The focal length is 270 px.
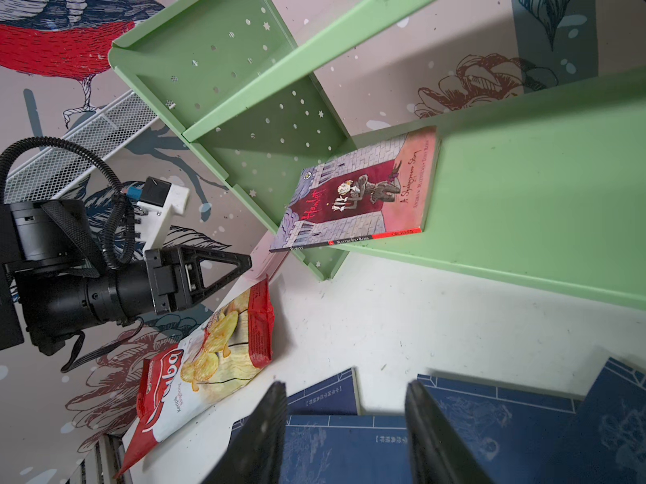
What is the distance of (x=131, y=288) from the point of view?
301 mm

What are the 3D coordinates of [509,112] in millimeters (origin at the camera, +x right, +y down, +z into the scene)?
(176, -114, 240)

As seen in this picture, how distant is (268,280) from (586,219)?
457 mm

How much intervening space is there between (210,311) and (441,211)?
618mm

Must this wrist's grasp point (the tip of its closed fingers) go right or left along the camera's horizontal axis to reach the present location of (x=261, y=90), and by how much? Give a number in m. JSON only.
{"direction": "left", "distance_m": 0.050}

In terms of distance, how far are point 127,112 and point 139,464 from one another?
55.2 cm

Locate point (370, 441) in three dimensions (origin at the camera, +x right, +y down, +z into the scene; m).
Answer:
(0.045, 0.172, 0.251)

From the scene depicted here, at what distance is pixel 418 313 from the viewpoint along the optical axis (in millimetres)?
318

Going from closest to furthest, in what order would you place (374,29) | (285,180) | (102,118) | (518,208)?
(374,29) < (518,208) < (285,180) < (102,118)

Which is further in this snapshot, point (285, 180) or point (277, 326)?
point (277, 326)

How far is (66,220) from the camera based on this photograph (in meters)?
0.282

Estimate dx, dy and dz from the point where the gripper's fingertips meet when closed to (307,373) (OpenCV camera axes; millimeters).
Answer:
(-27, 111, 266)

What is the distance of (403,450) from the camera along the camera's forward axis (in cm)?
23.1

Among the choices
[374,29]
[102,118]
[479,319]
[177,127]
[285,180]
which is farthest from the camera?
[102,118]

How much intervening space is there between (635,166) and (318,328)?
1.171 feet

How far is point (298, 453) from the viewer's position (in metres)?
0.279

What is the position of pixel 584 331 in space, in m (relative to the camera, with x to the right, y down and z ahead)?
(0.223, 0.071, 0.213)

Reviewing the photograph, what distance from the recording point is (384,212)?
253 mm

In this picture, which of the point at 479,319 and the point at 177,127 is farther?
the point at 177,127

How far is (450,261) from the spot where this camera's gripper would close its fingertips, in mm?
128

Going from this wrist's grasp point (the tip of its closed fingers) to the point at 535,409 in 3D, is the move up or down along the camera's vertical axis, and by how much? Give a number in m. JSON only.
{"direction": "down", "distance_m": 0.069}

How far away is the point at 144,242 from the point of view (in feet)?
1.088

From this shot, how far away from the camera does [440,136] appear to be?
277 millimetres

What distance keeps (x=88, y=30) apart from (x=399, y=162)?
620 mm

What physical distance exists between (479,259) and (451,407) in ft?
0.430

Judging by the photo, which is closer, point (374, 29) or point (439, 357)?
point (374, 29)

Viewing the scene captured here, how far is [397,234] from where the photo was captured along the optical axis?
0.755 ft
